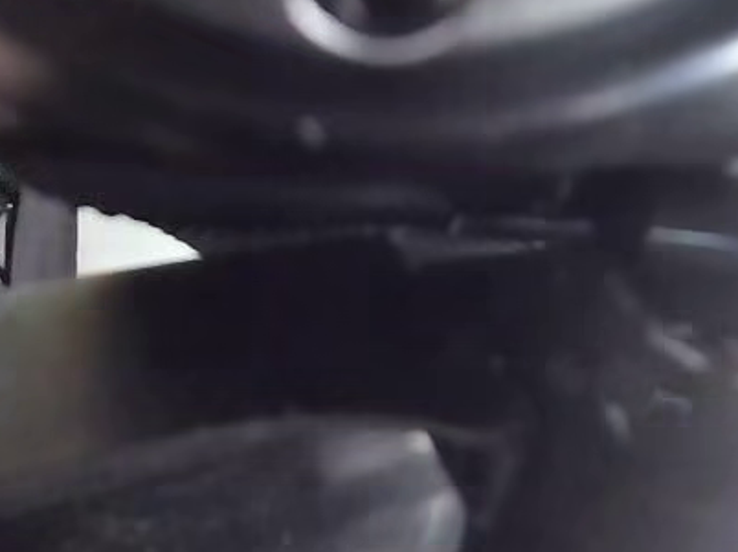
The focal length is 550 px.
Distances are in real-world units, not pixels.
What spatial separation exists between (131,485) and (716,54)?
0.077 m

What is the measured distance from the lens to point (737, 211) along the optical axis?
1.86 inches

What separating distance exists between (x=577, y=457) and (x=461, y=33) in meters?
0.036

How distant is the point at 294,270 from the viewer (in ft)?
0.224

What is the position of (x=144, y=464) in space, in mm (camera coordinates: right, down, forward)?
(-28, 23, 66)

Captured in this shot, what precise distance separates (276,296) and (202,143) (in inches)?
0.84

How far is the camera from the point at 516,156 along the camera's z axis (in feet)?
0.158

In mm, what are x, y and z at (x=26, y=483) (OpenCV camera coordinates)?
(-41, 25, 65)

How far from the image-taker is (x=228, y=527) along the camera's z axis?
8.2 centimetres

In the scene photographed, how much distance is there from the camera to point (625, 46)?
0.142ft

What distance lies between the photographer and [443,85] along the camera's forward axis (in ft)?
0.150

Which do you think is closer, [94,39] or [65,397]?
[94,39]

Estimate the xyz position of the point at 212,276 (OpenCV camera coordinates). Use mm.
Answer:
(-20, 0, 71)

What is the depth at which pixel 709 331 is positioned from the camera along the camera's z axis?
0.044 m

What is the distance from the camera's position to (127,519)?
0.076m

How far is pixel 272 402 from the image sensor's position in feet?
0.206

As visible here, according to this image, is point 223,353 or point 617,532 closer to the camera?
point 617,532

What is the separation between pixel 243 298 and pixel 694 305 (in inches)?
1.91
